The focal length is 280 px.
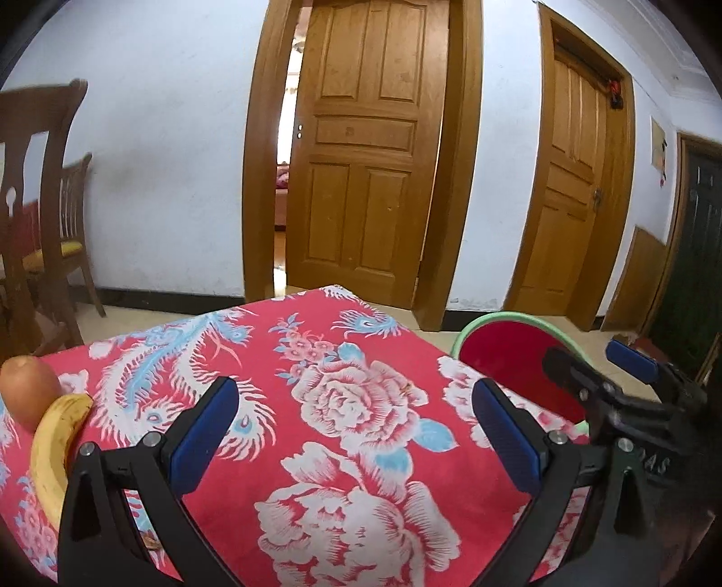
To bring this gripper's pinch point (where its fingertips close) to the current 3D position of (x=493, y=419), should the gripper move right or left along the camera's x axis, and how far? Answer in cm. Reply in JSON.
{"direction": "right", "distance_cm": 5.0}

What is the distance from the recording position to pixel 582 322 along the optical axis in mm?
1575

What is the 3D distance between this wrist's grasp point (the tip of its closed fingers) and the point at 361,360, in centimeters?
16.0

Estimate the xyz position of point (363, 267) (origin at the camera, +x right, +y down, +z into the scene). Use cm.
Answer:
(3.8, -17.8, 157.8)

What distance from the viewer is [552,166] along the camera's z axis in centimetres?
124.8

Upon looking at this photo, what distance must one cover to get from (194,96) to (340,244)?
1124mm

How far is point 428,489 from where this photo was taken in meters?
0.156

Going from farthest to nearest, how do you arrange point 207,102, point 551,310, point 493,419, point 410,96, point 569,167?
point 551,310 > point 569,167 > point 410,96 > point 207,102 > point 493,419

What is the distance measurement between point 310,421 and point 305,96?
160.6 cm

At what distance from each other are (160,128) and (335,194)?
101.2 centimetres

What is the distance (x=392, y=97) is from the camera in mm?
1142

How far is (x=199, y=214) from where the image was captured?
1.077 metres

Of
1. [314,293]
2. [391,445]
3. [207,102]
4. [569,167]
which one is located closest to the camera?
[391,445]

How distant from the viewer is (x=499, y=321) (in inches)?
16.35

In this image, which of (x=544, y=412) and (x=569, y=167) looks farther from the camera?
(x=569, y=167)

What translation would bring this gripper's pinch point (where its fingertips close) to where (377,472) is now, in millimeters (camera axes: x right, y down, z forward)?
(14, 89, 38)

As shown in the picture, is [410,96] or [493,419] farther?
[410,96]

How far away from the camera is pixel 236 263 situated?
1202 mm

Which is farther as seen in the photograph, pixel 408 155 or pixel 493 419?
pixel 408 155

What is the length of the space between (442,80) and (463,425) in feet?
4.939

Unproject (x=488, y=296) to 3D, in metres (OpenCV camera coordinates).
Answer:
(0.711, -0.012, 1.382)

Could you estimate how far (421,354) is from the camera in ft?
1.009

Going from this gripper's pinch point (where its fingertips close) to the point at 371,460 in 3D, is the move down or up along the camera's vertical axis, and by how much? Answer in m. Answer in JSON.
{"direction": "down", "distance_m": 0.084}

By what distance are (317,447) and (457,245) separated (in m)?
1.205

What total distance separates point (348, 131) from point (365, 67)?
0.401 metres

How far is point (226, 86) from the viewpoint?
819 mm

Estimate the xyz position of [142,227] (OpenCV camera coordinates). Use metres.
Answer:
(-1.086, -0.360, 1.055)
